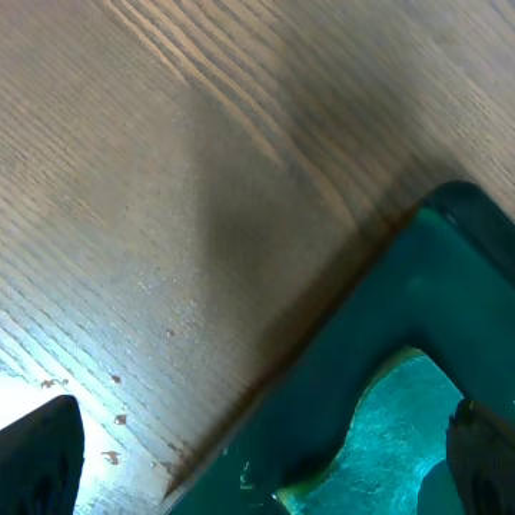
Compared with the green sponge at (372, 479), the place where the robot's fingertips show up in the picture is higher.
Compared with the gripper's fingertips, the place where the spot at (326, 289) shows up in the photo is higher.
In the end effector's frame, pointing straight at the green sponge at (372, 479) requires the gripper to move down.
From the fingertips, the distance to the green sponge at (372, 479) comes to 0.186m.
